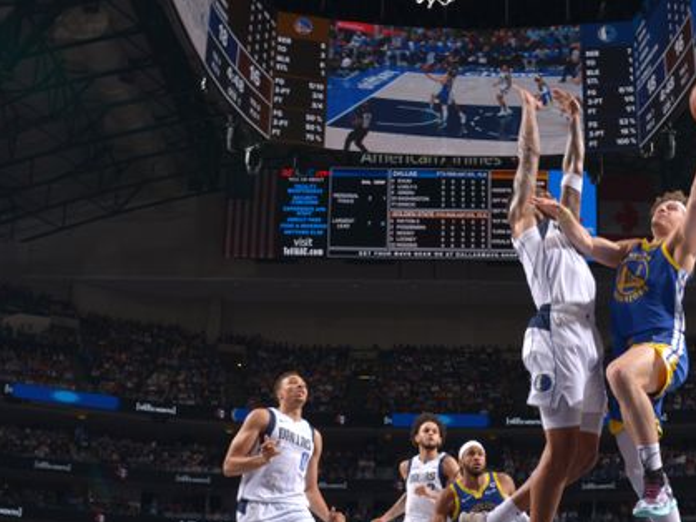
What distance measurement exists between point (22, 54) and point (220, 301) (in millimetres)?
16477

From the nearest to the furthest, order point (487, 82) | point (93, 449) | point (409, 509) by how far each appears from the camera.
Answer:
point (409, 509), point (487, 82), point (93, 449)

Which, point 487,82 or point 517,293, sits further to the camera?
point 517,293

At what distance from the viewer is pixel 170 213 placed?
41909 millimetres

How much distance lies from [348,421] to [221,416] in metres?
4.14

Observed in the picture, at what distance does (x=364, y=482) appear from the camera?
37.8 meters

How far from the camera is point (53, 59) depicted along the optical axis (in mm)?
30900

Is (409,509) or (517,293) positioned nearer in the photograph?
(409,509)

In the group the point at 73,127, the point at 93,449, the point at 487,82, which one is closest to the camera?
the point at 487,82

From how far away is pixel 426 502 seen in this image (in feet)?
38.3

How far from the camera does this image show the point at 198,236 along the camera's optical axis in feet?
137

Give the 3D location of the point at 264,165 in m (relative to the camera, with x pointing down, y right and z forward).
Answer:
(-2.79, -2.40, 34.38)

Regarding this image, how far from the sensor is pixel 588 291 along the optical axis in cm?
708

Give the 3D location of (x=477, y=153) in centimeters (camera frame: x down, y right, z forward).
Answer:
(-254, 308, 2745)

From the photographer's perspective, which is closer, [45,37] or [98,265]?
[45,37]

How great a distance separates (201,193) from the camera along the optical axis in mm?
39288

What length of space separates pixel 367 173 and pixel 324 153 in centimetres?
509

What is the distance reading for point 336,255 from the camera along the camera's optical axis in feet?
93.9

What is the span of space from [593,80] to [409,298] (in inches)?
665

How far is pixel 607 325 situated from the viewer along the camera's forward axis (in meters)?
43.8

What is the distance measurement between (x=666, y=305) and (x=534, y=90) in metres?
21.7

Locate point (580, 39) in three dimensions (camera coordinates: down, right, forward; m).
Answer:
(-5.43, 5.68, 28.14)

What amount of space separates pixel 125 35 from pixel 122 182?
38.4ft
